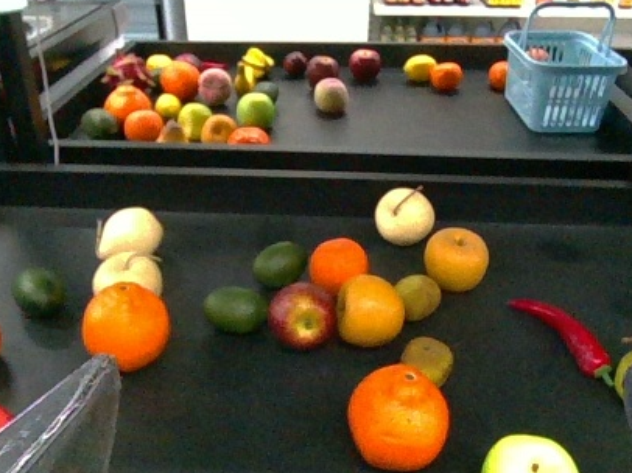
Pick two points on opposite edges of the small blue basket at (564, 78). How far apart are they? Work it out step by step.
Physical size ≈ 28.6 cm
Edge pixels: (508, 67), (626, 67)
Size in pixels = 626 - 508 = 118 px
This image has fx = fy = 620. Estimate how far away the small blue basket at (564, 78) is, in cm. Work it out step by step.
Distance from the camera = focal length · physical size / size in pixels = 620 · 28.6 / 118 = 150.3 cm
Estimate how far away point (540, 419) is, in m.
0.66
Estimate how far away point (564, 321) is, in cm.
77.5
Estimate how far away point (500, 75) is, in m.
1.73
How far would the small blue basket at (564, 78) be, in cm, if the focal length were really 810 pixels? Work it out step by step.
Distance from the camera = focal length · physical size / size in pixels = 810 · 28.6 / 118 = 196.3 cm
